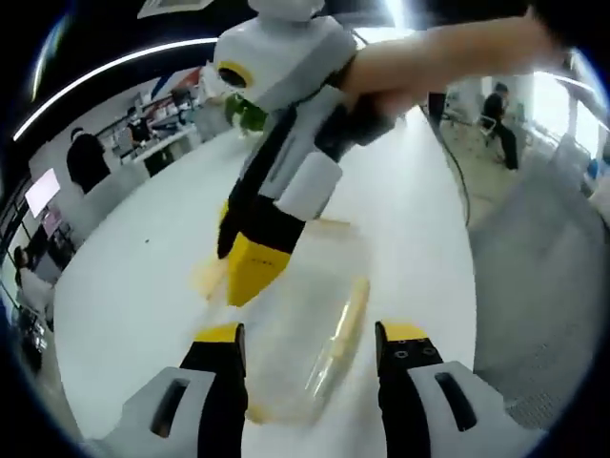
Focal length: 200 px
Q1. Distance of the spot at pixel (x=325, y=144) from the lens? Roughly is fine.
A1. approx. 92 mm

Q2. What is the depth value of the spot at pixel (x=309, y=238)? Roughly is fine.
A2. approx. 287 mm

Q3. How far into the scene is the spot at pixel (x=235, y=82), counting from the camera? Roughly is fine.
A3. approx. 90 mm

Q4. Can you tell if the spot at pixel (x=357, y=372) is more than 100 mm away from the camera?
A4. yes

